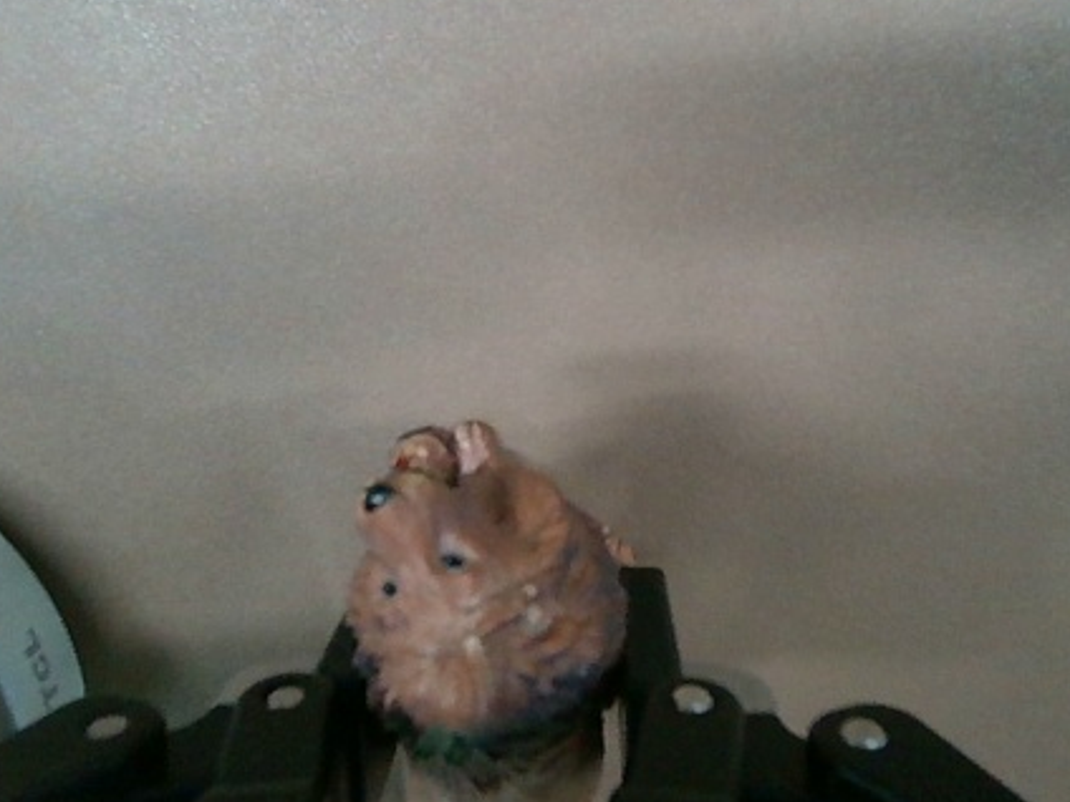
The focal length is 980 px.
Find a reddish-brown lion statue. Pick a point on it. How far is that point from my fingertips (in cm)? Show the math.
Where the fingertips would meet: pixel (514, 665), depth ≈ 16.4 cm
Reddish-brown lion statue: pixel (488, 591), depth ≈ 11.4 cm
Ahead = object depth - fingertip depth = 11.4 - 16.4 = -5.0 cm
Right of the fingertips ≈ 0.0 cm
Down from the fingertips ≈ -2.8 cm
Total distance = √(ahead² + right² + down²) = √((-5.0)² + 0.0² + (-2.8)²) = 5.7 cm
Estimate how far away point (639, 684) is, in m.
0.12
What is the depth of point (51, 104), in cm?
16.5
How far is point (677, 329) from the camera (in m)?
0.17
